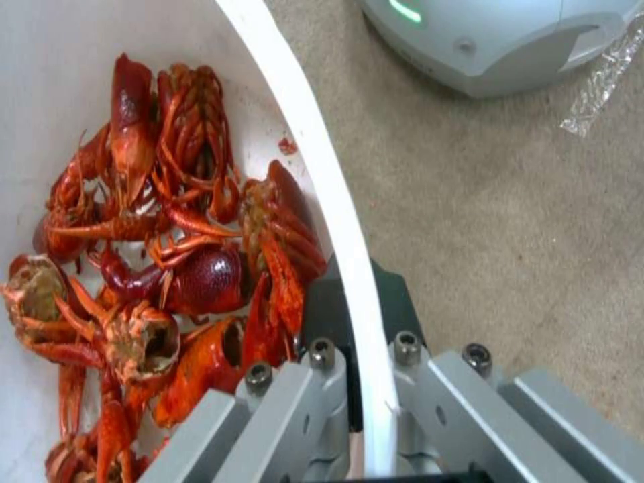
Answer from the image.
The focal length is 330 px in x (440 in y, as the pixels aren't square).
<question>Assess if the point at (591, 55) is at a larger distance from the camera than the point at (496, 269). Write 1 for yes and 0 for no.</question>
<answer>0</answer>
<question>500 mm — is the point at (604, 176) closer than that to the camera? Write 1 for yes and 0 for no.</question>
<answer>0</answer>
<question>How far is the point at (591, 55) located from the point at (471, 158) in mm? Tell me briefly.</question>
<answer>Approximately 217 mm.</answer>
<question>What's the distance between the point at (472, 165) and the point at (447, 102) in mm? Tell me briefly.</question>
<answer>Looks like 110 mm.</answer>
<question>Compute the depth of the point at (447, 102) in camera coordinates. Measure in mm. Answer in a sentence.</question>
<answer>It's roughly 680 mm from the lens.</answer>
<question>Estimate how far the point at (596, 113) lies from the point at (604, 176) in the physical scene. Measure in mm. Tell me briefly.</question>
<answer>About 89 mm.</answer>
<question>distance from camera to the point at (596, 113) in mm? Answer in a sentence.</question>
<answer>It's 607 mm away.</answer>
